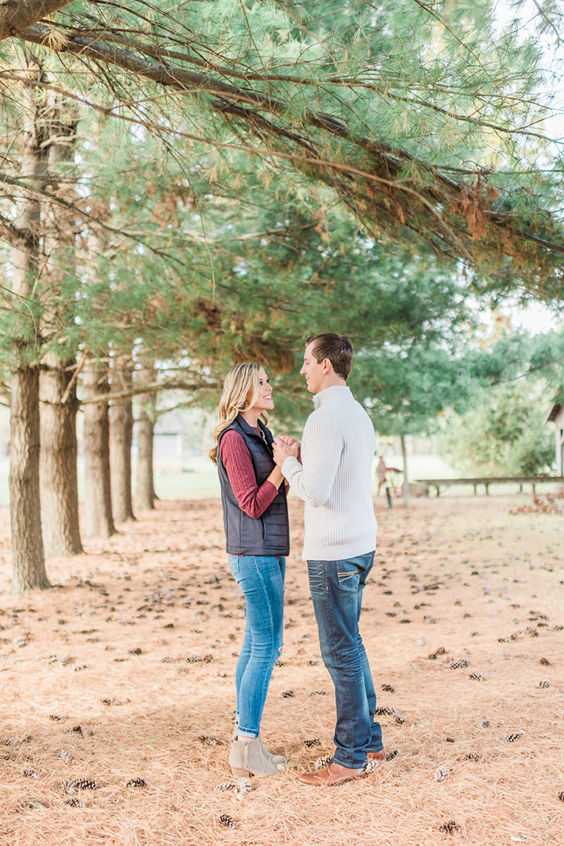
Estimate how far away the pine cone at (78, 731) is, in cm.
370.1
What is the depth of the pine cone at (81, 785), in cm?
302.0
